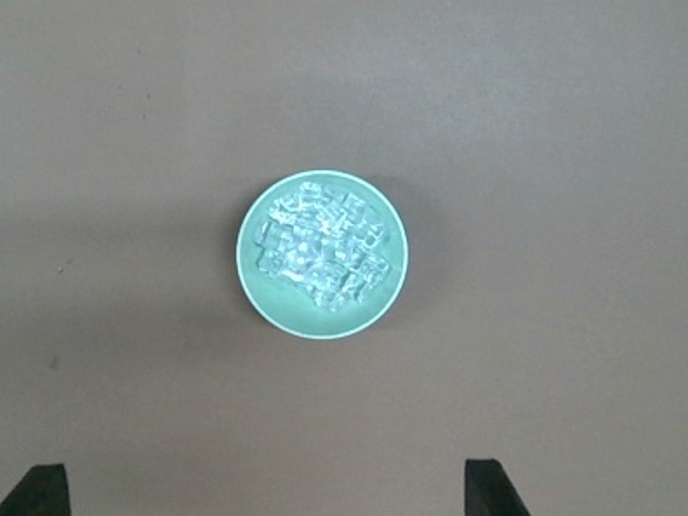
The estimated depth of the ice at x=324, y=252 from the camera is 558 mm.
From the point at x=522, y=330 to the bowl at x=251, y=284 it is 241 mm.
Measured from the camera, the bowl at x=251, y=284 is 543 mm away.
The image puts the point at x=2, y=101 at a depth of 548 mm.
